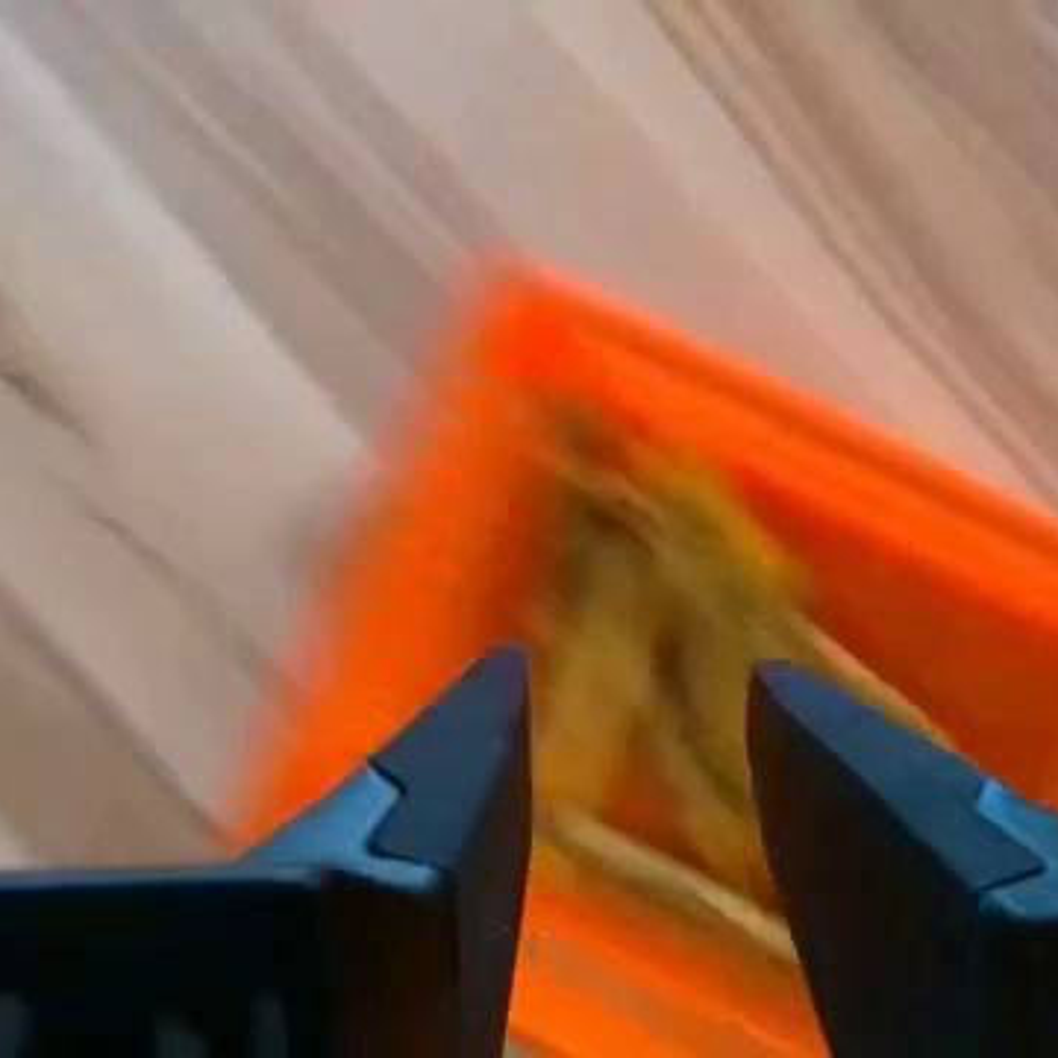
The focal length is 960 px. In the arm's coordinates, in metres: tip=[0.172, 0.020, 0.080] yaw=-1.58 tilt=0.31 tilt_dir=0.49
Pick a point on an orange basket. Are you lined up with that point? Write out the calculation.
Orange basket: pixel (642, 615)
Where the gripper would land: (689, 590)
Offset right in the image ≈ -0.009 m
Offset up in the image ≈ -0.005 m
Image right, in the arm's axes = (cos(yaw), sin(yaw)) = (cos(-1.58), sin(-1.58)) = (-0.009, -1.000)
Image up, in the arm's axes = (-sin(yaw), cos(yaw)) = (1.000, -0.009)
Move = offset right × image right + offset up × image up = -0.009 × (-0.009, -1.000) + (-0.005) × (1.000, -0.009) = (-0.005, 0.009) m
Target = tip + move = (0.172, 0.020) + (-0.005, 0.009) = (0.167, 0.029) m
Distance to move = √((-0.005)² + 0.009²) = 0.010 m
Lined up (within 0.02 m)? 0.010 < 0.02, so yes
